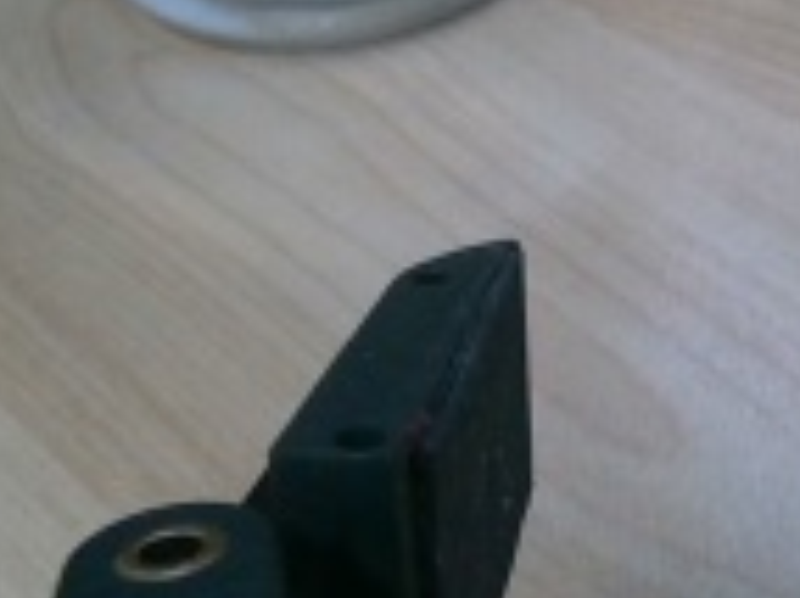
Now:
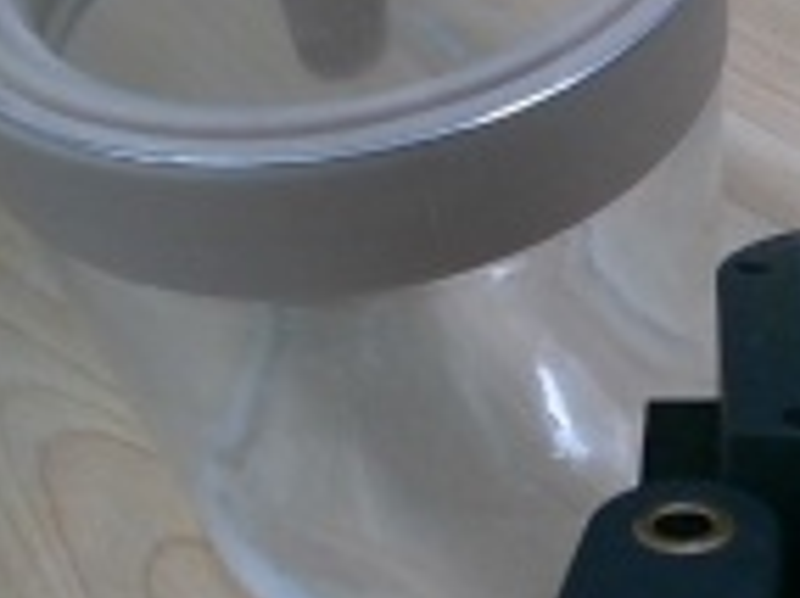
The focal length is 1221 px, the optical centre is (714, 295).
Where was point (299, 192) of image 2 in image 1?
out of view
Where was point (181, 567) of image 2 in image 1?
[82, 11]
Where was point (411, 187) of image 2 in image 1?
out of view
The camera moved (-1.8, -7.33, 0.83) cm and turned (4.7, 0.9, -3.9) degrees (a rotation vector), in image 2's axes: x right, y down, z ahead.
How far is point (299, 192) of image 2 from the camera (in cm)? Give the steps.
Same point in image 1: out of view, so can't triangulate
Depth by eye ~ 9.9 cm
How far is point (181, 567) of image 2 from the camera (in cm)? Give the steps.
Same point in image 1: (82, 11)
Lens distortion: small
With the camera's turn undone = (82, 11) rotated by (-4.7, -0.9, 3.9) degrees = (86, 71)
Shift in y = 71 - 567 = -496 px
Pixels from centre = 71 - 295 = -224 px
Depth = (focal length * move down - pixels from centre * move ahead) / shift = (1221 * (-7.33) - (-224) * 0.83) / (-496) = (-8949.93 - (-185.92)) / (-496) = -8764.01 / (-496) = 17.7 cm
